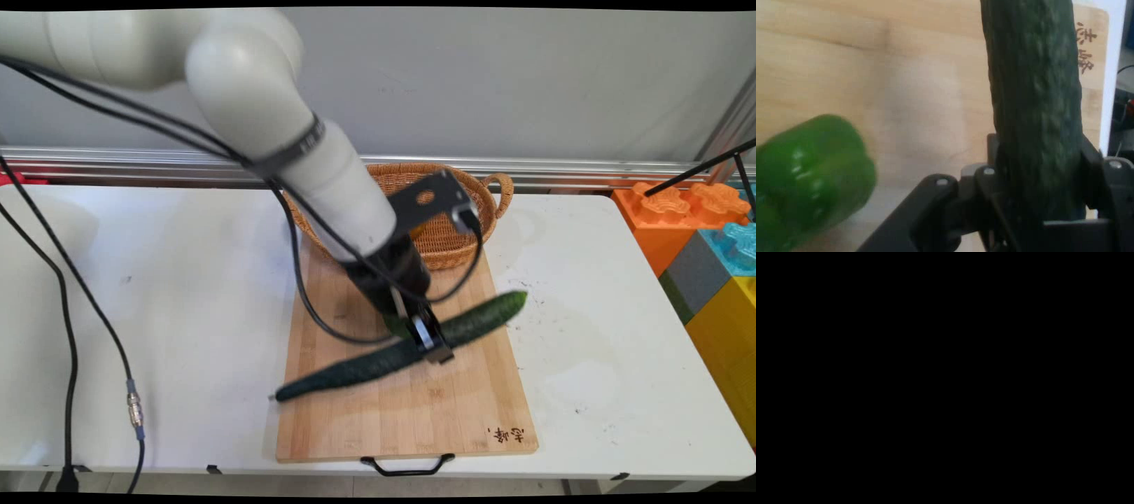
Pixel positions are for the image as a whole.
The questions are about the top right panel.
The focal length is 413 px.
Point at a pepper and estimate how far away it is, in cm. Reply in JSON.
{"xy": [801, 187], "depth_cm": 21.3}
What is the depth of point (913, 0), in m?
0.33
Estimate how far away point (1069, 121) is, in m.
0.14
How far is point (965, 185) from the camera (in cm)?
14.0
